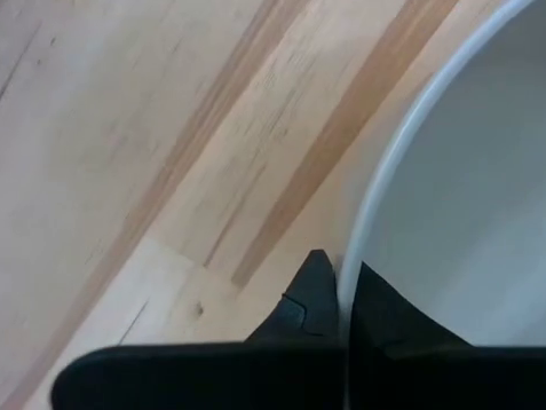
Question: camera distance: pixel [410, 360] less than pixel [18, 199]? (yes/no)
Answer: yes

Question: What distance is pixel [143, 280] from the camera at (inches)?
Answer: 5.6 inches

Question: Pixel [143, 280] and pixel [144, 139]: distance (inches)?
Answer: 2.0 inches

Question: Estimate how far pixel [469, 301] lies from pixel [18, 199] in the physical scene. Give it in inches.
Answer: 6.9 inches

